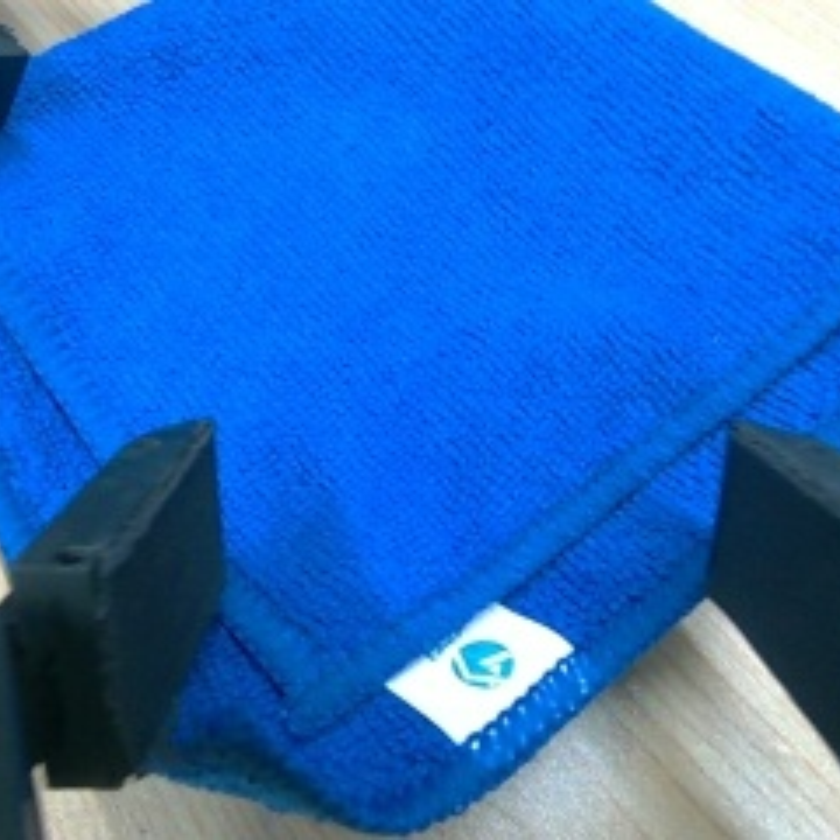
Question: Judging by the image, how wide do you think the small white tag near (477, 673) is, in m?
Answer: 0.011 m

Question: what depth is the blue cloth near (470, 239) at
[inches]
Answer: 5.3 in

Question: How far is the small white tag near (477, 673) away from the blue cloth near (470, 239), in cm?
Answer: 7.4 cm

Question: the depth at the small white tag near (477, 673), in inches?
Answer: 3.9 in

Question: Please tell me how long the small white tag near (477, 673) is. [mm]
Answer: 19 mm

